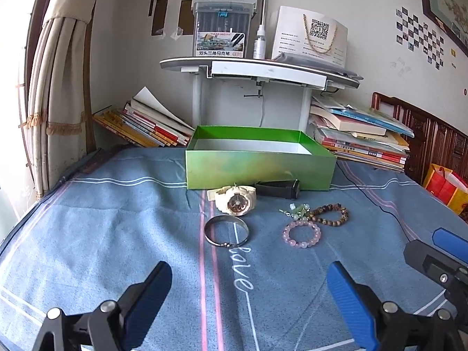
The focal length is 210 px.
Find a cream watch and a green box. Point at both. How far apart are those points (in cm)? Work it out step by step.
Cream watch: at (235, 201), depth ≈ 30.4 cm
Green box: at (222, 155), depth ≈ 34.0 cm
Offset in the image plane ≈ 7.8 cm
Depth offset = 34.0 - 30.4 = 3.6 cm
Straight-line distance = sqrt(offset in the image plane^2 + depth offset^2) = sqrt(7.8^2 + 3.6^2) = 8.6 cm
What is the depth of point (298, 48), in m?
0.475
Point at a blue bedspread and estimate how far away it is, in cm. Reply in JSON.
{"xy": [249, 346], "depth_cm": 15.2}
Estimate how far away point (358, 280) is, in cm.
21.8
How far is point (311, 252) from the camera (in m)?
0.258
